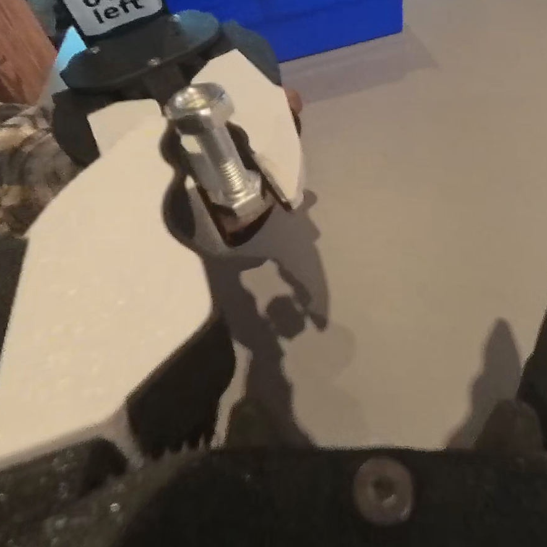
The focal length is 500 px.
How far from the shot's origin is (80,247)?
9.2 centimetres

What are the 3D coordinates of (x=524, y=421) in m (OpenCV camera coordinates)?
(0.030, 0.017, 0.060)

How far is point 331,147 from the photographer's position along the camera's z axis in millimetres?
385

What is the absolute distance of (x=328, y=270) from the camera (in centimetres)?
31.8

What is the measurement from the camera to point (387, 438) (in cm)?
25.1

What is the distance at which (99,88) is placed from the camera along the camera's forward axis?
0.726 feet

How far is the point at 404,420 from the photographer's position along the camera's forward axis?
0.25 meters

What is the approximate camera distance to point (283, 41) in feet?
1.52

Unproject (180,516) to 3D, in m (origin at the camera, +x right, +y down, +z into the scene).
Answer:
(-0.007, 0.021, 0.057)

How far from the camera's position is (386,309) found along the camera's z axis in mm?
289

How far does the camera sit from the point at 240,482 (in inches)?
2.30
